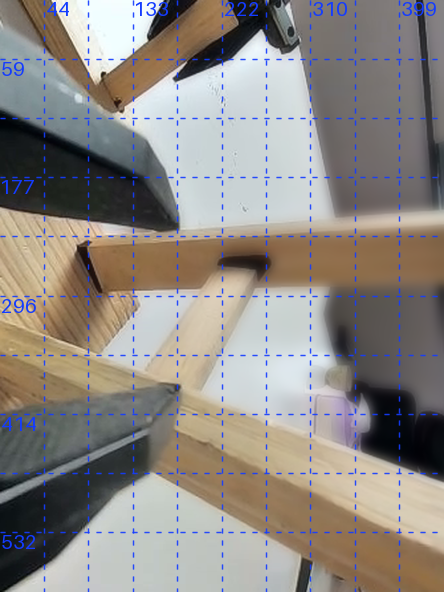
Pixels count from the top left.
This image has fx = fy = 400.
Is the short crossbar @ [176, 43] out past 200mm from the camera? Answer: Yes
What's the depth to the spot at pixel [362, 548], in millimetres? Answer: 94mm
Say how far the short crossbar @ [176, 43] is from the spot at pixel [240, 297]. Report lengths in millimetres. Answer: 181mm
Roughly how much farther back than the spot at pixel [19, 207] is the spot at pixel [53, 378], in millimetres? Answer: 72mm
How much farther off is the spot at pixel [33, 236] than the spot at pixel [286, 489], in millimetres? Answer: 118mm
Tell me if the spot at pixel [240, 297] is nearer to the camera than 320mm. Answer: Yes
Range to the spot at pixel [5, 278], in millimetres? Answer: 202mm
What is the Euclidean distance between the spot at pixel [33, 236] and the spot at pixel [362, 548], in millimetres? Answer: 208mm
